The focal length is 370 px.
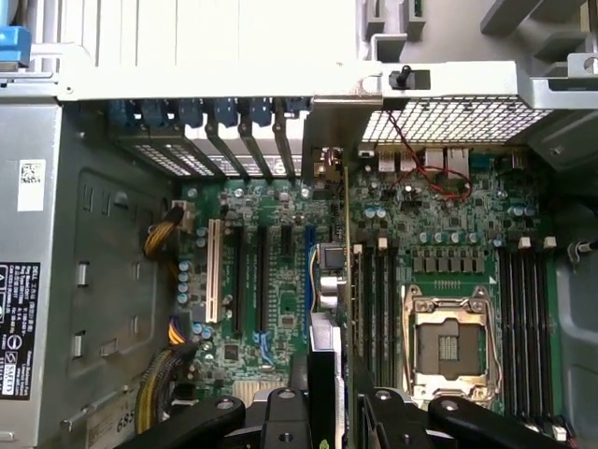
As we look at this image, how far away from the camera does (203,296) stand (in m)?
0.319

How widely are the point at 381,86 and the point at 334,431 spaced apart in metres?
0.147

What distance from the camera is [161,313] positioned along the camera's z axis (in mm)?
302

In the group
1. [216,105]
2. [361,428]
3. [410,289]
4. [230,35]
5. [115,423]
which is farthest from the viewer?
[230,35]

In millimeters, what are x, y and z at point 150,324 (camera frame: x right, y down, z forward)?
(-116, 75, 288)

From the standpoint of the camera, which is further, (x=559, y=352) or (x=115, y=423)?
(x=559, y=352)

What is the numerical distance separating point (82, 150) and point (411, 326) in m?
0.269

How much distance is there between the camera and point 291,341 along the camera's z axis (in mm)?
312

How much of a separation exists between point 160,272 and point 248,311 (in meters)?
0.080

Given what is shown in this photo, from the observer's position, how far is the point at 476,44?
0.341 m

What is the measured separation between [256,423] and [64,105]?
0.182 meters

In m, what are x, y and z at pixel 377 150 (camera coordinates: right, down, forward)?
(0.066, -0.065, 0.302)

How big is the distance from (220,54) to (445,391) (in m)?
0.369

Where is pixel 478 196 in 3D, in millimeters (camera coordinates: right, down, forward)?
(157, -28, 318)

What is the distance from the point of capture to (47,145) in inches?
7.18

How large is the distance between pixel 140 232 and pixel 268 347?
0.139 m

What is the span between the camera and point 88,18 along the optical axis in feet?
1.220

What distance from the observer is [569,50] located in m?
0.317

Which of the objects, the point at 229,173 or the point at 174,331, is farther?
the point at 229,173

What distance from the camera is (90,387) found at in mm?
209

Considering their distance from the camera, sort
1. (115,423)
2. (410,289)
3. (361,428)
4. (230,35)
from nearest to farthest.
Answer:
(361,428) < (115,423) < (410,289) < (230,35)

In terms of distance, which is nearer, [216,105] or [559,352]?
[216,105]

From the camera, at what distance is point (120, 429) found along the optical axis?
244mm
